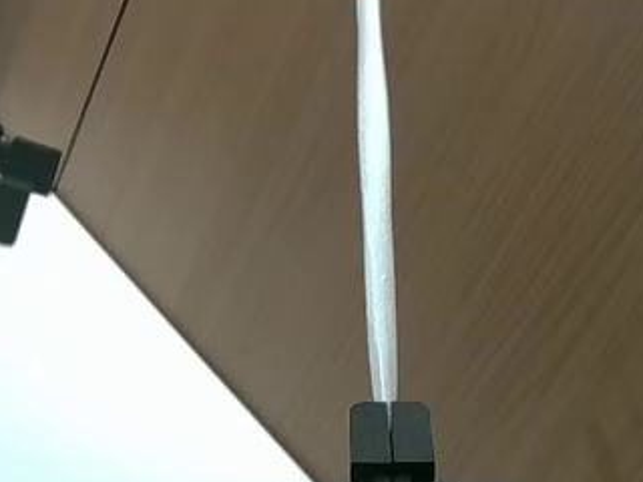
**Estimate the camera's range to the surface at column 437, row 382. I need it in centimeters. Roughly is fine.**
46

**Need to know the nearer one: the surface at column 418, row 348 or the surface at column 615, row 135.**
surface at column 615, row 135

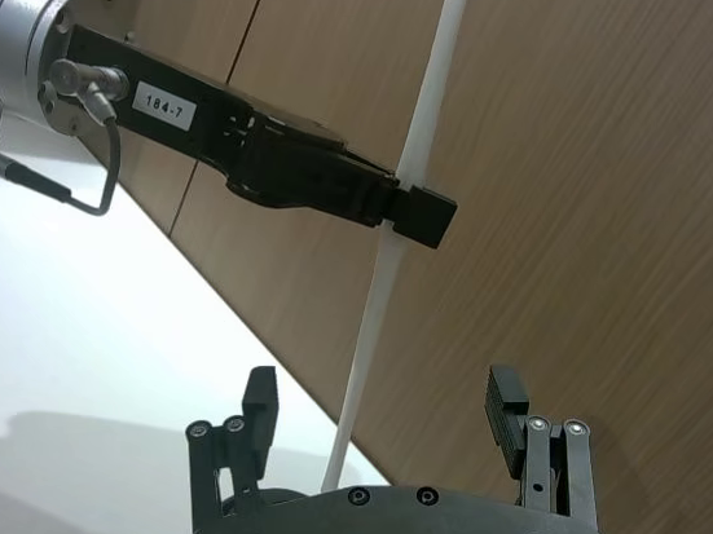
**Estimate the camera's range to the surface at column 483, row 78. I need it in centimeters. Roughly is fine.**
42

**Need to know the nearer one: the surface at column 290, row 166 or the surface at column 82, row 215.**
surface at column 290, row 166

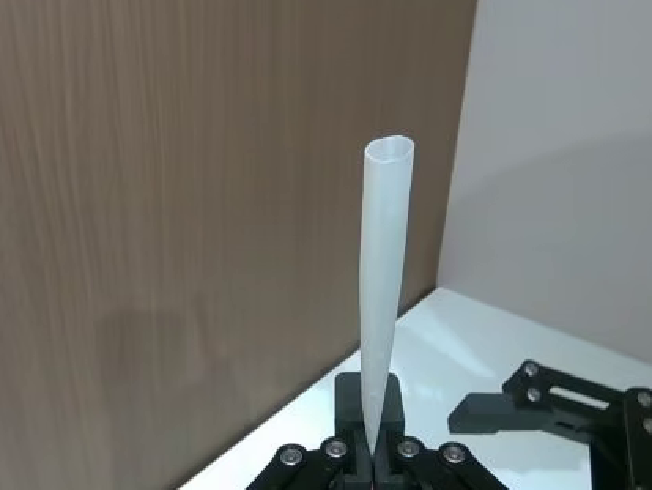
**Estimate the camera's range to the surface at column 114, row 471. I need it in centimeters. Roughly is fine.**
43

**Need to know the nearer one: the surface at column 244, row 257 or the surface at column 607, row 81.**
surface at column 244, row 257

